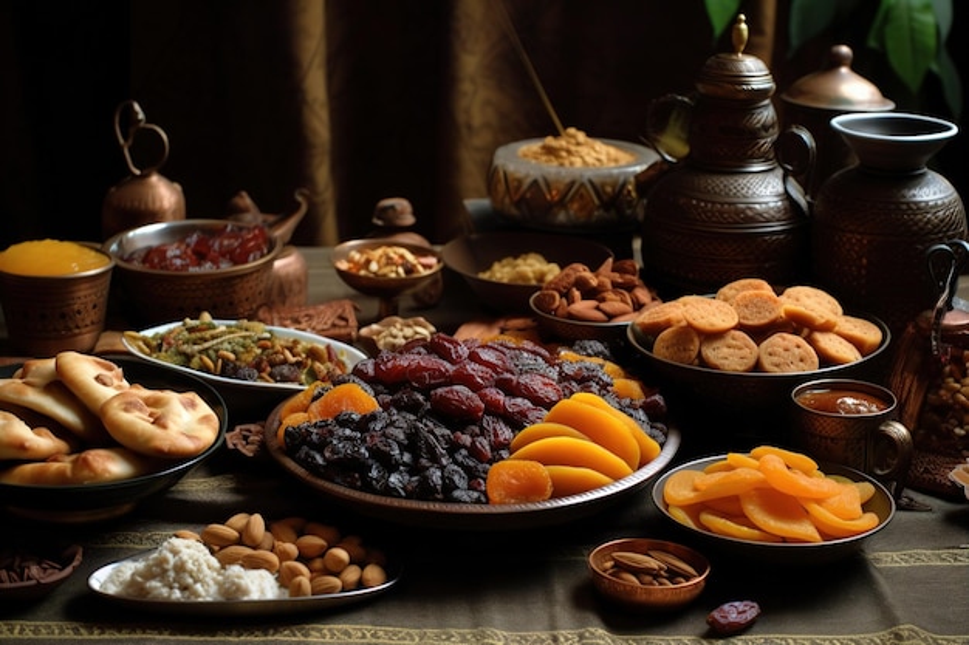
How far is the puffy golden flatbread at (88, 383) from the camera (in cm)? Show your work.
Endpoints: (61, 352), (108, 401)
Actual size ≈ 5.0 cm
Size in pixels = √((108 − 61)² + (401 − 352)²) = 68 px
Focal length ≈ 2350 px
Distance = focal length × actual size / size in pixels = 2350 × 5.0 / 68 = 172.8 cm
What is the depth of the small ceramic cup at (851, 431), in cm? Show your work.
Endpoints: (796, 438), (912, 438)
Actual size ≈ 8.7 cm
Size in pixels = 912 − 796 = 116 px
Distance = focal length × actual size / size in pixels = 2350 × 8.7 / 116 = 176.2 cm
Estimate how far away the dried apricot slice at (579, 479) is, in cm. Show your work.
Endpoints: (551, 494), (614, 482)
Actual size ≈ 4.6 cm
Size in pixels = √((614 − 551)² + (494 − 482)²) = 64 px
Distance = focal length × actual size / size in pixels = 2350 × 4.6 / 64 = 168.9 cm
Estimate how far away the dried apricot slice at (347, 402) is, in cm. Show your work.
Endpoints: (306, 411), (377, 401)
Actual size ≈ 5.4 cm
Size in pixels = √((377 − 306)² + (411 − 401)²) = 72 px
Distance = focal length × actual size / size in pixels = 2350 × 5.4 / 72 = 176.2 cm
